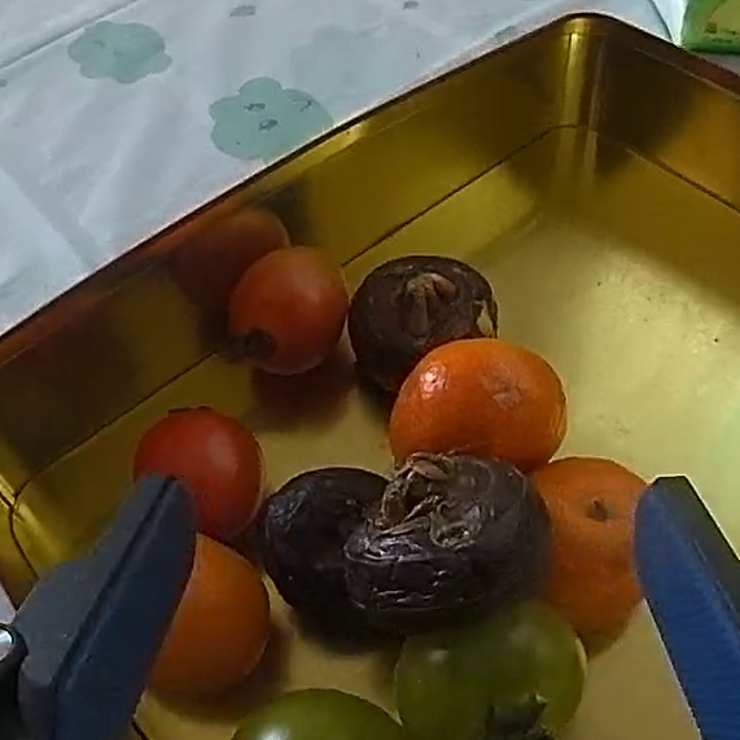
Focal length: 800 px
Compared to the orange at pixel x=489, y=395, is the dark brown wrinkled round fruit at pixel x=454, y=535 down or up on screen? down
If we moved the orange at pixel x=489, y=395 instead of the camera, which way sideways would it need to go to be horizontally centred in the photo? left
Would you say the dark brown wrinkled round fruit at pixel x=454, y=535 is narrower than 20 mm? no
